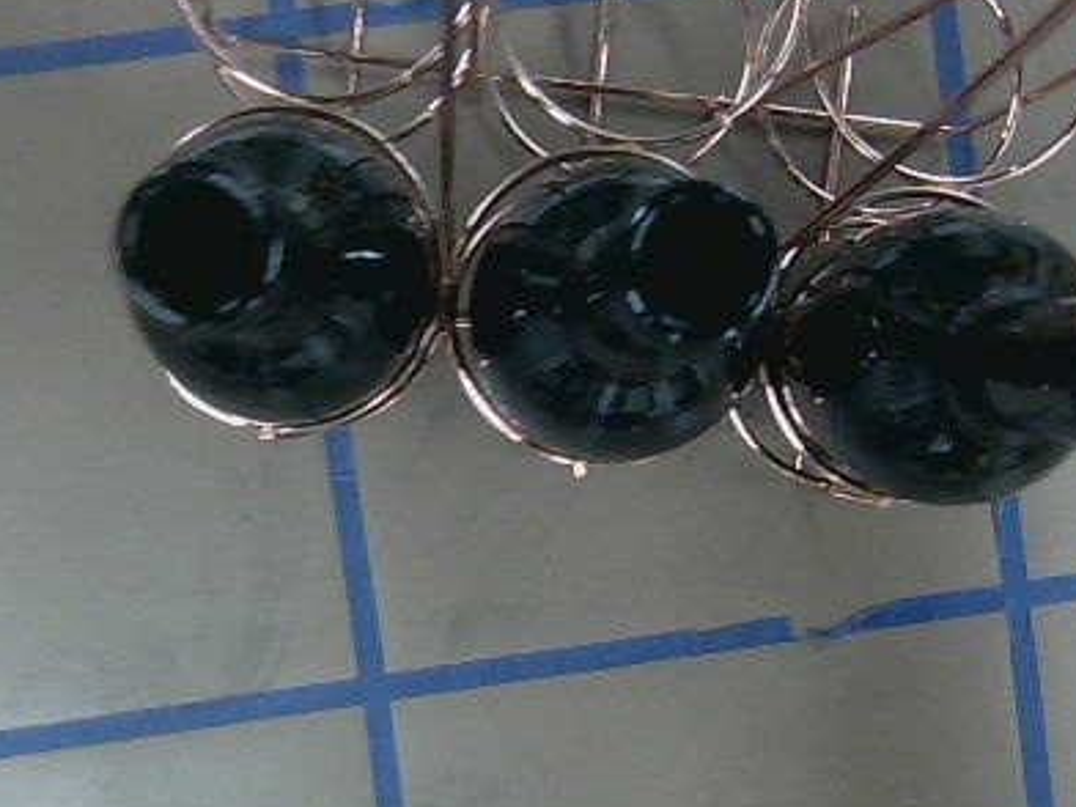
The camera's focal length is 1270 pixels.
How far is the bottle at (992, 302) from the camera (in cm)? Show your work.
Physical size ~ 6.4 cm
Edge pixels: (970, 208), (1034, 478)
Apparent size = sqrt((1034 - 970)**2 + (478 - 208)**2) = 277 px
Distance from the camera = focal length * physical size / apparent size = 1270 * 6.4 / 277 = 29.3 cm
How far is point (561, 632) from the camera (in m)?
0.458
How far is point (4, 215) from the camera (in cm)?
44.4
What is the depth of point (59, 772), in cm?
45.2
